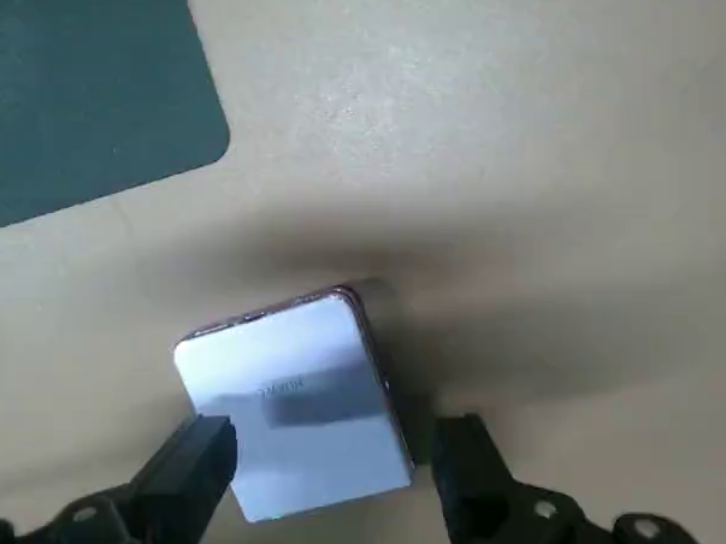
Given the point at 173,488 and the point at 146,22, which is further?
the point at 146,22

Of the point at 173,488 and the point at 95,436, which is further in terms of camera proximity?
the point at 95,436

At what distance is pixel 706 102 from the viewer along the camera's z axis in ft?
0.543

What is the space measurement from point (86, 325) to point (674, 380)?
0.243 m

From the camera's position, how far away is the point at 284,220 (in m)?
0.179

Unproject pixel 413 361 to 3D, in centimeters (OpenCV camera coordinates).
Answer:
(2.1, 3.7, 18.9)

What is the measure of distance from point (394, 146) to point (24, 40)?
139 mm

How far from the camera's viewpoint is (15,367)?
196 mm

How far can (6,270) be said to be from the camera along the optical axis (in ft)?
0.614

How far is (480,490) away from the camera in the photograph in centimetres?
9.9

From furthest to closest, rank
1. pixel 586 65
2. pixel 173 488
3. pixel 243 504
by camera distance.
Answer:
pixel 243 504
pixel 586 65
pixel 173 488

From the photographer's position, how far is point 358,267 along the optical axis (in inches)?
7.16

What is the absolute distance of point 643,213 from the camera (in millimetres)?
174

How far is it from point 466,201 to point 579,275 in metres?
0.053

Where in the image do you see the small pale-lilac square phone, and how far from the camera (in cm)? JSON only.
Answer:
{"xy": [295, 397], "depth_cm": 17.5}

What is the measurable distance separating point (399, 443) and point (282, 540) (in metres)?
0.082

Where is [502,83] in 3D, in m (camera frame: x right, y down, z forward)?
(0.050, -0.067, 0.166)

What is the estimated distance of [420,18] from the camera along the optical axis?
16.3cm
